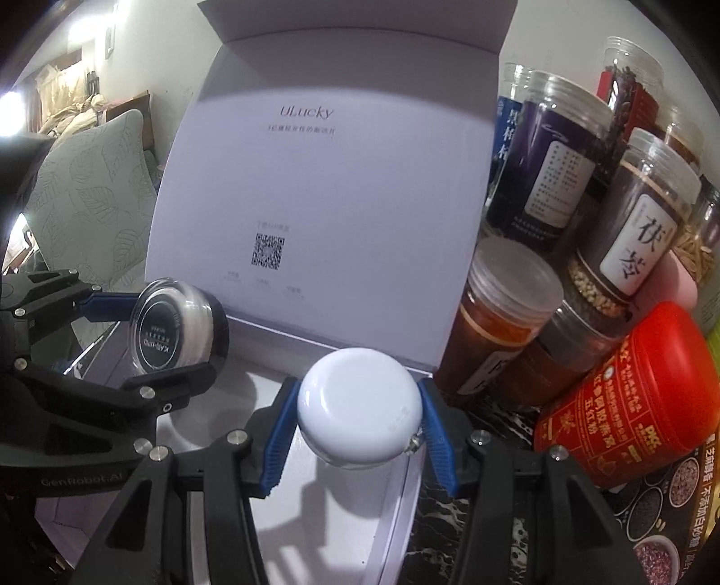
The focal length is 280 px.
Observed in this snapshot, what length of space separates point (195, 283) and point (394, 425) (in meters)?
0.153

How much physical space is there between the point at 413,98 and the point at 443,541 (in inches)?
10.96

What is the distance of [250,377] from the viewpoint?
19.4 cm

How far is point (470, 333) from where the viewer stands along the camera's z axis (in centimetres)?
14.4

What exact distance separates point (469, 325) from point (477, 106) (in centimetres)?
13.1

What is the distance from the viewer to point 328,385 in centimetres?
9.6

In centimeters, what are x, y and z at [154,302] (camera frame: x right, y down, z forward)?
(-11.7, -0.5, 12.8)

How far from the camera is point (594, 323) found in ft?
0.420

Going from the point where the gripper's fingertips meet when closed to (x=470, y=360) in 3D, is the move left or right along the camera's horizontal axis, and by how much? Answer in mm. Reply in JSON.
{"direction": "right", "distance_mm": 65}

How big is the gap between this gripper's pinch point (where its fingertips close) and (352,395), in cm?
3.6

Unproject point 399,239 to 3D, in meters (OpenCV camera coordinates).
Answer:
(0.021, -0.037, 0.139)

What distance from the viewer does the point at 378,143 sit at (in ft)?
0.428

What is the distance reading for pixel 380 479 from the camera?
15.7 centimetres

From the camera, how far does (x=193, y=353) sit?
0.405 ft

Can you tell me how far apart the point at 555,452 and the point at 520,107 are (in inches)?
8.89

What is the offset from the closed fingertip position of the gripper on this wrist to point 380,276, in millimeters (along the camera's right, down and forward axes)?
(11, -55, 15)

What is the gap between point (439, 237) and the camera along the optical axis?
13.6 cm

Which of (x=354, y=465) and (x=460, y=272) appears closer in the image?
(x=354, y=465)

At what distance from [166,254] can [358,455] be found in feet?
0.594

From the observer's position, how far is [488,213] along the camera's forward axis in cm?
16.6

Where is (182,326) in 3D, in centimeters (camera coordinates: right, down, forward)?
(-9.2, 0.8, 12.4)

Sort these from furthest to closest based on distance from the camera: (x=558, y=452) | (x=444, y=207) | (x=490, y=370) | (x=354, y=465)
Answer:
(x=490, y=370)
(x=444, y=207)
(x=354, y=465)
(x=558, y=452)

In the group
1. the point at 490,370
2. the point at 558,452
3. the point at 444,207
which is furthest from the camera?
the point at 490,370

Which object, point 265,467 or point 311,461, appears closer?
point 265,467

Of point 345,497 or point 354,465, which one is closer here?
point 354,465

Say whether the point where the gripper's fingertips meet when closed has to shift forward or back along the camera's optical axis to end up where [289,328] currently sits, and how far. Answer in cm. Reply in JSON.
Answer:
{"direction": "forward", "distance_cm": 2.8}

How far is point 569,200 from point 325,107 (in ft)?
0.514
